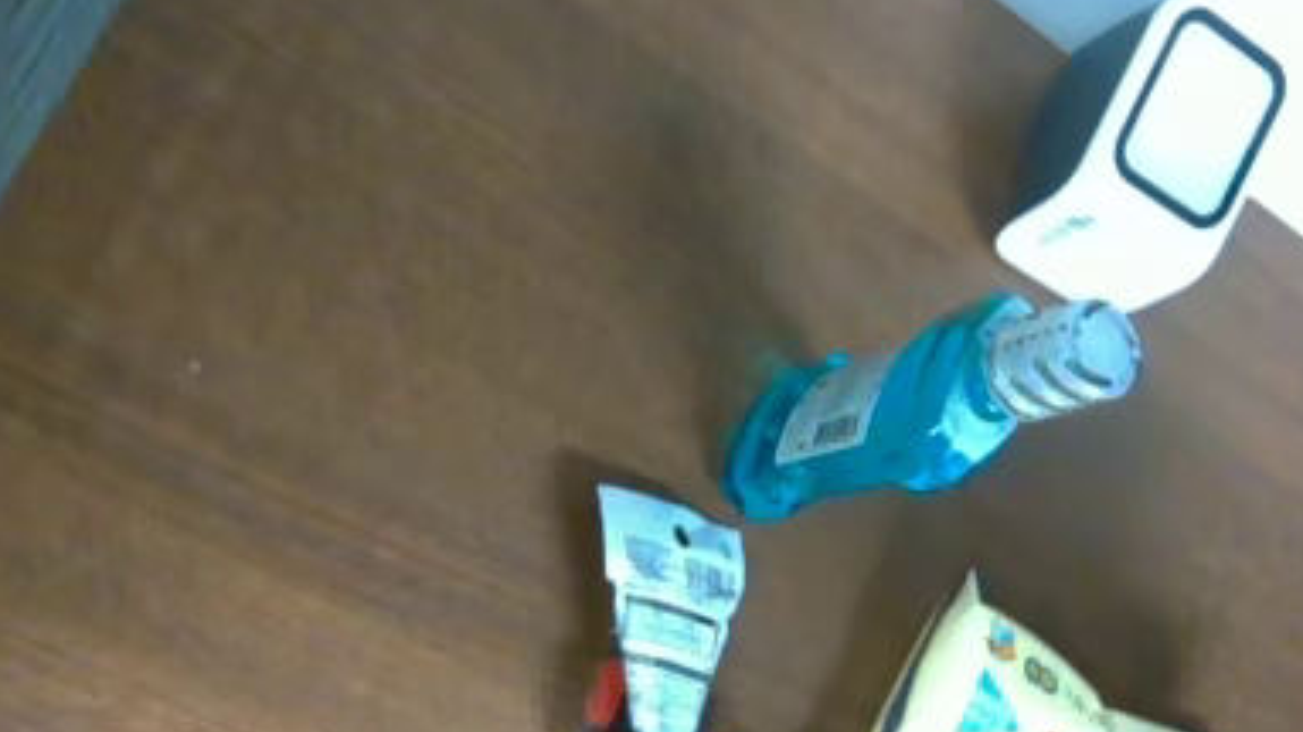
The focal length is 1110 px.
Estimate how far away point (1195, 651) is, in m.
0.562
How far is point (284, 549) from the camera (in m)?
0.398
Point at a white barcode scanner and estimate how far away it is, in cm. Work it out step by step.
Pixel: (1165, 93)
Edges: (1045, 106), (1239, 204)
Apparent size = √((1239 − 1045)² + (204 − 106)²) = 217 px
True size ≈ 10.1 cm
Depth = focal length × true size ÷ apparent size = 1110 × 10.1 ÷ 217 = 51.7 cm
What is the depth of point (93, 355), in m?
0.383
